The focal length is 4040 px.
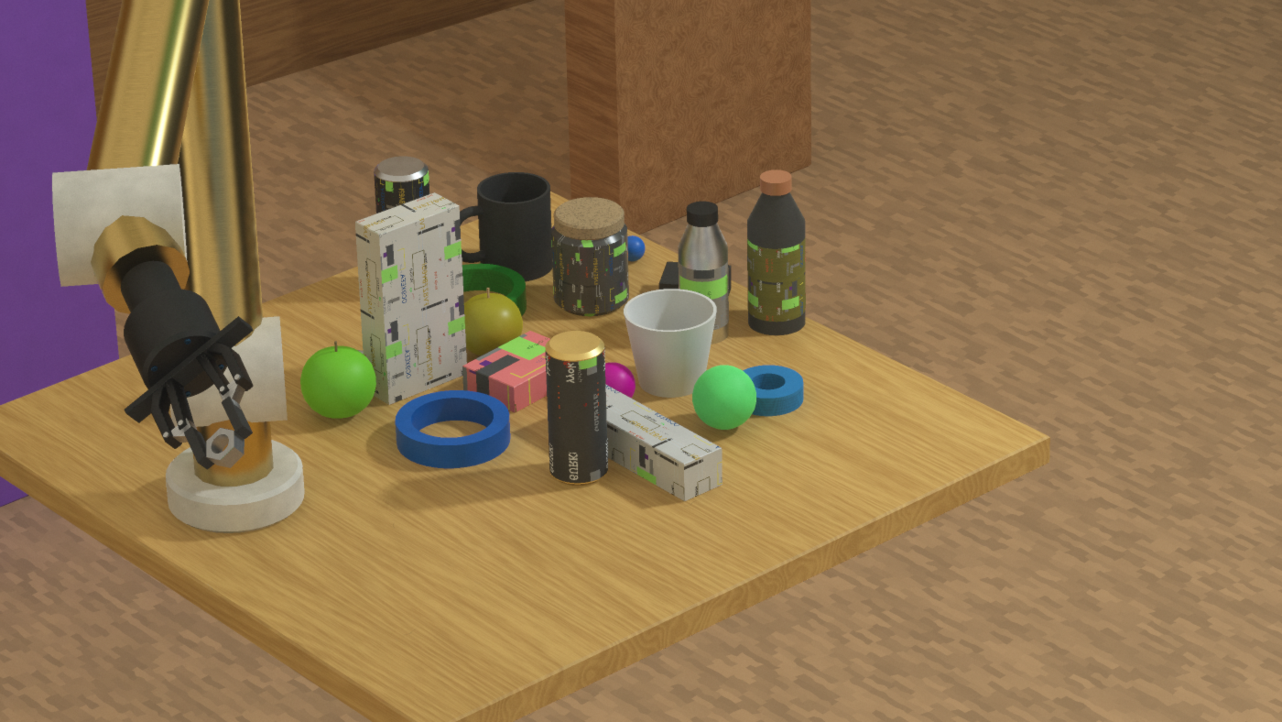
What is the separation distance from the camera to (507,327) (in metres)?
3.835

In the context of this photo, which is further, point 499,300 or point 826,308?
point 826,308

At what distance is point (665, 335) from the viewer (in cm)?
374.2

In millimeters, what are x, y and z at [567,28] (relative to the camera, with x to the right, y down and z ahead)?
(-107, -484, 5898)

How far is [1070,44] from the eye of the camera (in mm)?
6578

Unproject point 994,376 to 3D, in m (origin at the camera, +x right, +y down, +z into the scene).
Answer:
(0.488, 0.021, 5.583)

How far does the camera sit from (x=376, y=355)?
3.772 m

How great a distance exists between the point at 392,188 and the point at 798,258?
1.314 feet

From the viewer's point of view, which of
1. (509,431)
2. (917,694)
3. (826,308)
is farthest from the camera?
(826,308)

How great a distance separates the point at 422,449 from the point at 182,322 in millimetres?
584

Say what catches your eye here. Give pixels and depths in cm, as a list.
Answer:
- box (660, 448): 362.1 cm
- ball (724, 397): 369.2 cm

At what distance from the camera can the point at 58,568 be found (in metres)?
5.182

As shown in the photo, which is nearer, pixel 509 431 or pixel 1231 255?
pixel 509 431

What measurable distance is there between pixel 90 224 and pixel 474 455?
0.582 metres

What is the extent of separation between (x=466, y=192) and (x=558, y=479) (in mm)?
2525

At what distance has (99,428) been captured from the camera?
147.95 inches

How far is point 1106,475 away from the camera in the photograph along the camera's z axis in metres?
5.334

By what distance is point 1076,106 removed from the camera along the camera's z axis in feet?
20.875
